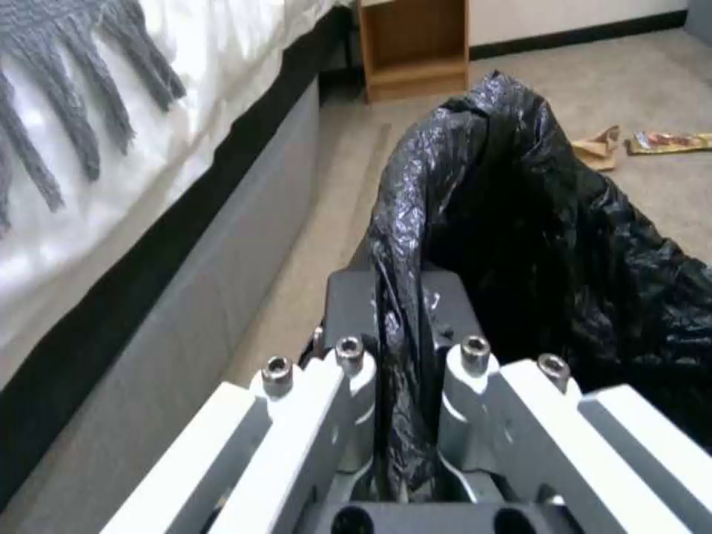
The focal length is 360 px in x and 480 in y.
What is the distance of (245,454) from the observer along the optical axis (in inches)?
3.08

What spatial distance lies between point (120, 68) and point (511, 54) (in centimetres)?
163.6

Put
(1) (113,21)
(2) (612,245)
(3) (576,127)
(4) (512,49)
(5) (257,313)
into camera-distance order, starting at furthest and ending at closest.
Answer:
(4) (512,49)
(3) (576,127)
(5) (257,313)
(1) (113,21)
(2) (612,245)

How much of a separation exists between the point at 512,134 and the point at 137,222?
432 mm

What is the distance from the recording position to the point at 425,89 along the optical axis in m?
1.45

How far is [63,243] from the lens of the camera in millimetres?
327

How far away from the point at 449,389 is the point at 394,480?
0.081 feet

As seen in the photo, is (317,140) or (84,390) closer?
(84,390)

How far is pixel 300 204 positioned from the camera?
91.8 cm

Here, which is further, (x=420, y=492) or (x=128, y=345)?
(x=128, y=345)

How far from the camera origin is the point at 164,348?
506 mm

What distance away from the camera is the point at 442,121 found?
6.22 inches

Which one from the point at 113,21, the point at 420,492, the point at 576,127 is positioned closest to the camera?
the point at 420,492

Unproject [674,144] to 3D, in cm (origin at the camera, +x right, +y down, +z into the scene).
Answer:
(78.6, -22.5, 88.5)

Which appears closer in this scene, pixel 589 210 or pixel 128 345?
pixel 589 210

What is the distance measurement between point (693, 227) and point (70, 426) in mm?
1027

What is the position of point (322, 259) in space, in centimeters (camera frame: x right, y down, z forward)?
(-7.6, -1.3, 83.9)

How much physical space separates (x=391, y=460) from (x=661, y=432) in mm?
60

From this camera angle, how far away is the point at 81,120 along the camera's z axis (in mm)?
340

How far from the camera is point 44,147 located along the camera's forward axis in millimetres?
311

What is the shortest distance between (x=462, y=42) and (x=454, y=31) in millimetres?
83

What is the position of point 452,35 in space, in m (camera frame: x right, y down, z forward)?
(0.419, -0.746, 1.555)

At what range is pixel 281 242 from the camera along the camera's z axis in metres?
0.83
